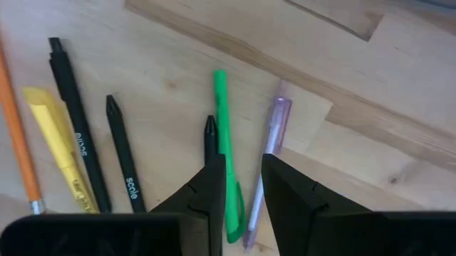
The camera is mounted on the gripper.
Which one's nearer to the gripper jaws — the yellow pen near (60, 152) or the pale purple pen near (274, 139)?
the pale purple pen

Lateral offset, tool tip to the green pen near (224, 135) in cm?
1.1 centimetres left

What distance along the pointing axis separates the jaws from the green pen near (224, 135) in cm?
5.7 centimetres

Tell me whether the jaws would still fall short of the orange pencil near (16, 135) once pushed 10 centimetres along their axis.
nope

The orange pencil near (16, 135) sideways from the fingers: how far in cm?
16.9 centimetres left

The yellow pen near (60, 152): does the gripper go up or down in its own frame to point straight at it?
down

